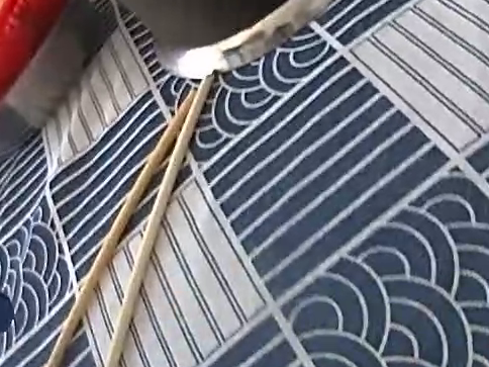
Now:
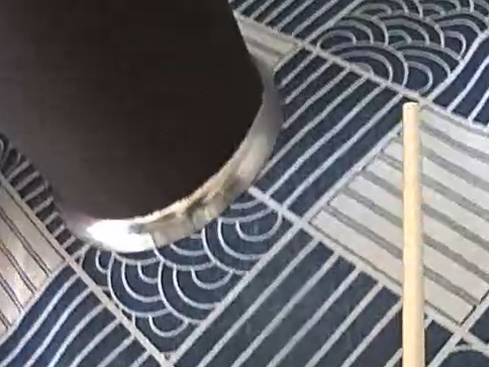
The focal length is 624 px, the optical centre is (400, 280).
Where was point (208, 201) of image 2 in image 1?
[270, 33]
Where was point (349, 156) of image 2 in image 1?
out of view
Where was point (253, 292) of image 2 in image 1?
[284, 111]
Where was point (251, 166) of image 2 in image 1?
[318, 4]
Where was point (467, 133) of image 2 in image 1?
out of view
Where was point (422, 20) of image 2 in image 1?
out of view
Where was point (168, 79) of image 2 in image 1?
out of view
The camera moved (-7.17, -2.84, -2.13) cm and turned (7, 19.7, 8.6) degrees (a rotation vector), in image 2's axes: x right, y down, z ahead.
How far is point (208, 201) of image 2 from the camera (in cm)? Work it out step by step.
Match in image 1: (270, 33)
Lens distortion: too large to triangulate
Depth ≈ 23.9 cm
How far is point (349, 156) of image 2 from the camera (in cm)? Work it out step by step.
Match in image 1: out of view, so can't triangulate
Depth ≈ 24.7 cm
